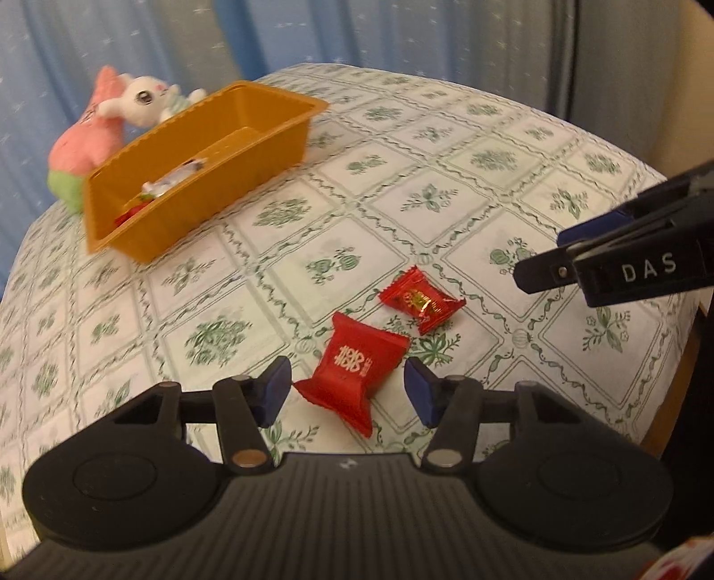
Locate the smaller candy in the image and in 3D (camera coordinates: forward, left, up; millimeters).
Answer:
[420, 300], at (191, -42, -10)

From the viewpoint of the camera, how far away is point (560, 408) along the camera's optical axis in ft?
0.237

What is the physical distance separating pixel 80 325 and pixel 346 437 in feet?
0.935

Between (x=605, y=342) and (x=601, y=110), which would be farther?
(x=601, y=110)

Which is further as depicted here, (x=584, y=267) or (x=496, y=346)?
(x=496, y=346)

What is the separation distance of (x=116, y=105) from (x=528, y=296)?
597mm

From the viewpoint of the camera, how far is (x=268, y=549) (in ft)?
0.122

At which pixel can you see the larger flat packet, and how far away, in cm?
(355, 370), 16.2 cm

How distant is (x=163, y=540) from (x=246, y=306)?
20.5 centimetres

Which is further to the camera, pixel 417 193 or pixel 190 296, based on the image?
pixel 417 193

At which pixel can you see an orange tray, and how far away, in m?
[286, 134], 0.297 m

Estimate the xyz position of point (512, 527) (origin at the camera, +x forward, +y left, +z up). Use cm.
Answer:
(3.9, -2.7, -4.0)

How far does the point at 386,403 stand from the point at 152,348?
0.180m

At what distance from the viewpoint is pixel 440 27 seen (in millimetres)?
704

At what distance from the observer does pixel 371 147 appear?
0.342 m

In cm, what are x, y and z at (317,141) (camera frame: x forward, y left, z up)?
(37.3, 3.6, 16.9)

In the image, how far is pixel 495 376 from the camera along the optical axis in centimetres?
16.9

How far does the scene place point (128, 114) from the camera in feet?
1.296

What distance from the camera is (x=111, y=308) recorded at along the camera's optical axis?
10.20 inches

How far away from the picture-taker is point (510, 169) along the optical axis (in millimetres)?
282
